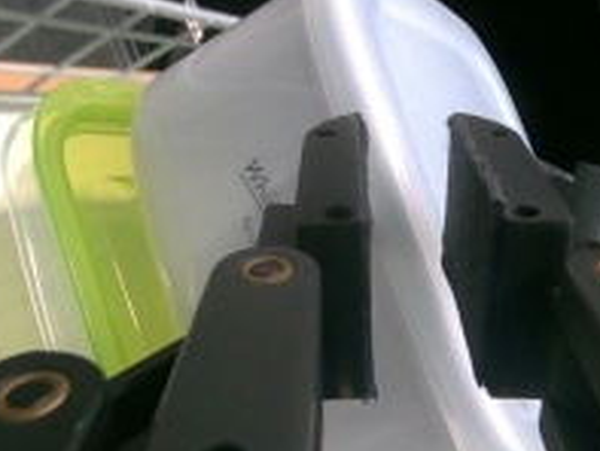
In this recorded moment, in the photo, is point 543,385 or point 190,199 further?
point 190,199

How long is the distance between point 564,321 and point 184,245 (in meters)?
0.12

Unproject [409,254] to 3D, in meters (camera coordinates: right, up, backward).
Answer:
(0.021, -0.006, -0.127)

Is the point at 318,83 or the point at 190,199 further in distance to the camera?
the point at 190,199

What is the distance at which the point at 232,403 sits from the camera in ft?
0.19

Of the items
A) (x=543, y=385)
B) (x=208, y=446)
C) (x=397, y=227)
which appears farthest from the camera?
(x=397, y=227)

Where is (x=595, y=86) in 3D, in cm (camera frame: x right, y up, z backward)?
(54.2, 25.4, -115.4)

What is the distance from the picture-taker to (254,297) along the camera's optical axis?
0.232 ft

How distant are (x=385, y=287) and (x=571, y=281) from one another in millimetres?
62

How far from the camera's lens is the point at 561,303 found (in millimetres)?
71

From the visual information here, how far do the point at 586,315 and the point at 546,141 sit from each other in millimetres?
1247

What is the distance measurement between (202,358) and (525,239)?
3.9 cm

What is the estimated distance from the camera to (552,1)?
1161 mm

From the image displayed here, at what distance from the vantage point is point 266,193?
15.9cm

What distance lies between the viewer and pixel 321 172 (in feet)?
0.31

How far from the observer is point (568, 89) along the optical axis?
1.18m

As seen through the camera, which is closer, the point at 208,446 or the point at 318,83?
the point at 208,446

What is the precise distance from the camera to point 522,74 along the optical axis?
47.90 inches

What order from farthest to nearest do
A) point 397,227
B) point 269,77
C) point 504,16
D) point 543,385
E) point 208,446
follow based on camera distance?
point 504,16 → point 269,77 → point 397,227 → point 543,385 → point 208,446

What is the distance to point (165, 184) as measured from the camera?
17.1 centimetres

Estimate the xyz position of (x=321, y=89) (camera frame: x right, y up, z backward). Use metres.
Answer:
(0.005, 0.029, -0.142)

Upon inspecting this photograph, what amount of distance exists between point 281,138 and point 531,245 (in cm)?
8.7
